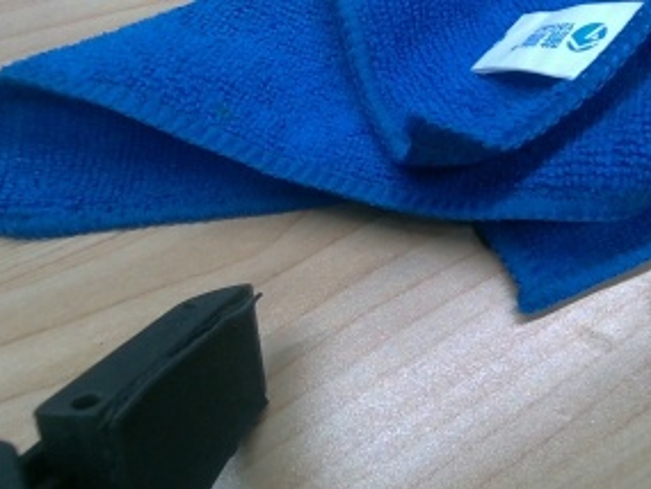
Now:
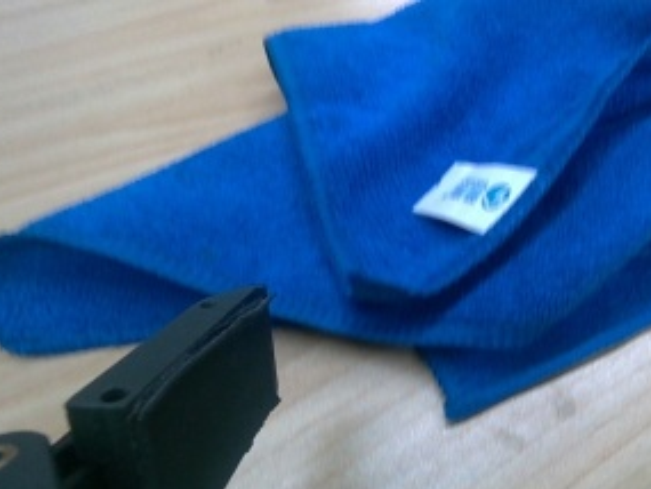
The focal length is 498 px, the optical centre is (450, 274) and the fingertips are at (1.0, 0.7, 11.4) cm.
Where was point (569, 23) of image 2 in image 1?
out of view
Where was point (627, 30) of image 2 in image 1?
out of view
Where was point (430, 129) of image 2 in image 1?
out of view
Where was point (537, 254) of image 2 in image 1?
[643, 107]
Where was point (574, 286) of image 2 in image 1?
out of view
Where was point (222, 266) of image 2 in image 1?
[242, 127]
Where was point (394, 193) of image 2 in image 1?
[447, 51]
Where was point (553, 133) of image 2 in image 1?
out of view
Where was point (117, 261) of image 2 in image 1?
[114, 113]
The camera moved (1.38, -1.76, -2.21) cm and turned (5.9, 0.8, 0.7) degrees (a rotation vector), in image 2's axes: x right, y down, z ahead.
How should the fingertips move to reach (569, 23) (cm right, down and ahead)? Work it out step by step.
Match in image 1: out of view, so can't triangulate
Depth by eye ≈ 16.3 cm
Right of the camera = (x − centre x) × depth / focal length = (569 − 450) × 16.3 / 498 = 3.9 cm
Down from the camera = (y − centre y) × depth / focal length = (23 − 274) × 16.3 / 498 = -8.2 cm
Offset = (right, down, depth) − fingertips = (3.9, -8.2, 16.3) − (1.0, 0.7, 11.4) = (2.9, -8.9, 4.9) cm
Between the fingers? no
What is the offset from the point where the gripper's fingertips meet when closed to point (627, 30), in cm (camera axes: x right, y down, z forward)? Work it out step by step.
Match in image 1: out of view, so can't triangulate
Depth by eye ≈ 15.6 cm
Right of the camera = (x − centre x) × depth / focal length = (627 − 450) × 15.6 / 498 = 5.5 cm
Down from the camera = (y − centre y) × depth / focal length = (30 − 274) × 15.6 / 498 = -7.6 cm
Offset = (right, down, depth) − fingertips = (5.5, -7.6, 15.6) − (1.0, 0.7, 11.4) = (4.5, -8.3, 4.2) cm
Between the fingers? no
